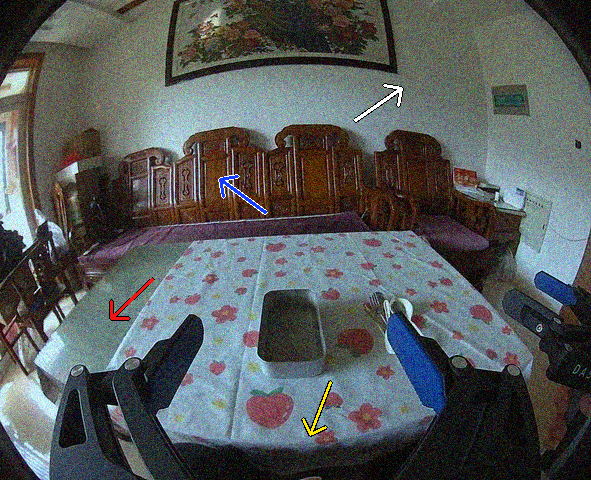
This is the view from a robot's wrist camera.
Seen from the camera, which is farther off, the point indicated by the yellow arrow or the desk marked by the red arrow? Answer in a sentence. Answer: My answer is the desk marked by the red arrow.
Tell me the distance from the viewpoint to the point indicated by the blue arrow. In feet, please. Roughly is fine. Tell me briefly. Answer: Approximately 5 feet.
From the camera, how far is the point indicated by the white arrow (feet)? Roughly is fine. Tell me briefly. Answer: Approximately 4 feet.
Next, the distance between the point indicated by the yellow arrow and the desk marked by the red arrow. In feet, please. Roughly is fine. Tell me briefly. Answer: 2 feet
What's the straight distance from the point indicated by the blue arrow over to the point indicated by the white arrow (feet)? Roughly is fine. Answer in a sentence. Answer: It comes to 5 feet.
